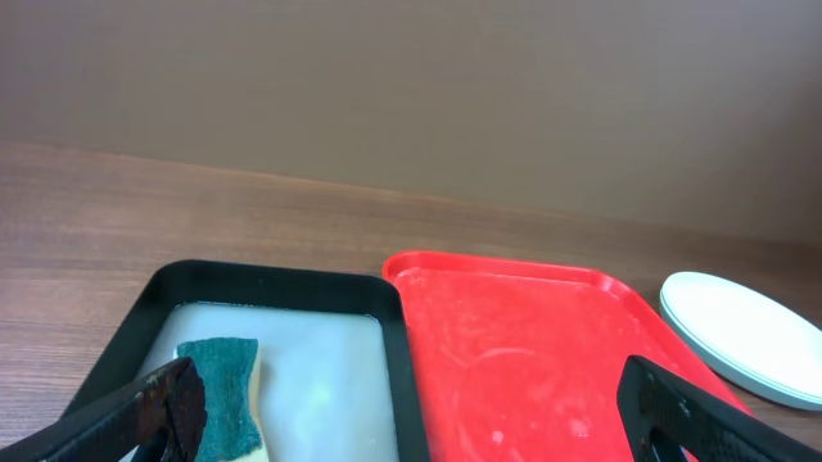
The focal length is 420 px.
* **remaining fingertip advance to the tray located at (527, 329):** 25 cm
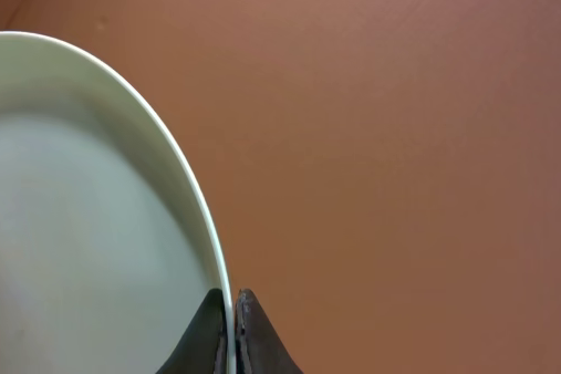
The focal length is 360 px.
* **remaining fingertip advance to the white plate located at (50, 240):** 3 cm
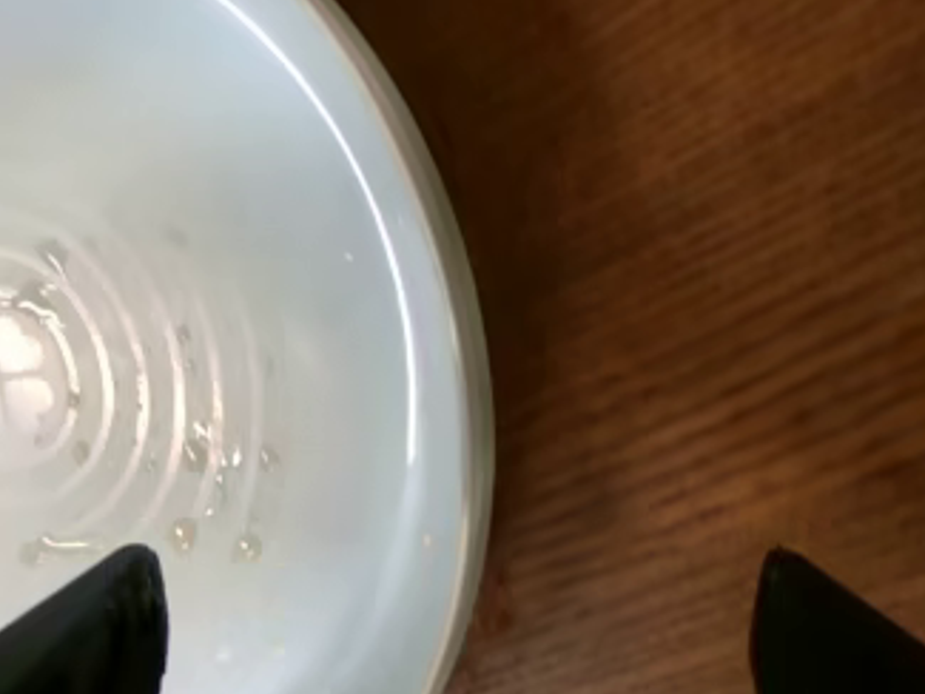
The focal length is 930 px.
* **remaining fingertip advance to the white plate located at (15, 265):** 8 cm
